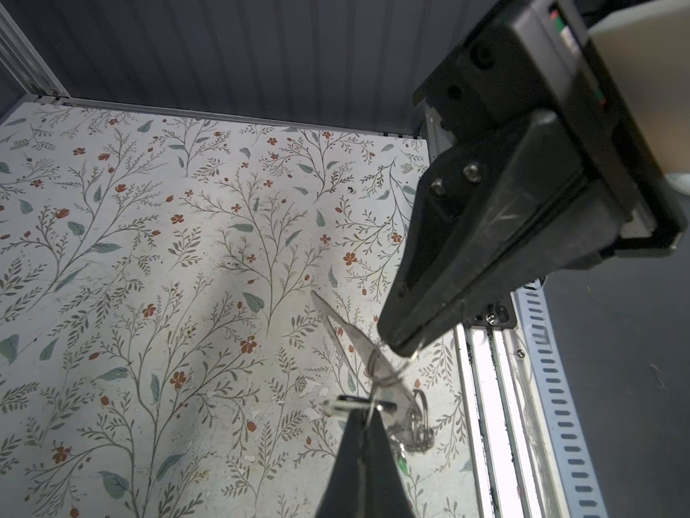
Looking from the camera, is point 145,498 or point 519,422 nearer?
point 145,498

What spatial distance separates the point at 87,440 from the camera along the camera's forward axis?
0.973ft

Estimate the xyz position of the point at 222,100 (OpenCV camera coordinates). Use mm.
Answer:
(-240, -292, 591)

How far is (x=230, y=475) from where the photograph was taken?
0.935ft

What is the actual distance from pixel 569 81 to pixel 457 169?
4.1 cm

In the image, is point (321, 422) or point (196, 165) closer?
point (321, 422)

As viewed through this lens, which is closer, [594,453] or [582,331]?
[594,453]

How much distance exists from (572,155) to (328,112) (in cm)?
57.3

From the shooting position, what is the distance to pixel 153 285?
37.8 cm

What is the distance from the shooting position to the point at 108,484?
0.919 feet

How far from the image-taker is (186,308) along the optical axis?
36.4cm

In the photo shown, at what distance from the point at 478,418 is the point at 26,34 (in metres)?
0.89

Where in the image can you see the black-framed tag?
(353, 402)

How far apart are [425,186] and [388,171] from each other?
1.260ft

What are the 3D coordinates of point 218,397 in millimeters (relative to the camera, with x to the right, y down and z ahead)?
(-133, 138, 318)

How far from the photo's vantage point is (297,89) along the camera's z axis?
1.831ft

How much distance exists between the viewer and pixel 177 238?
1.352 ft

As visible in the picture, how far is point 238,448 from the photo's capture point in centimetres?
29.6
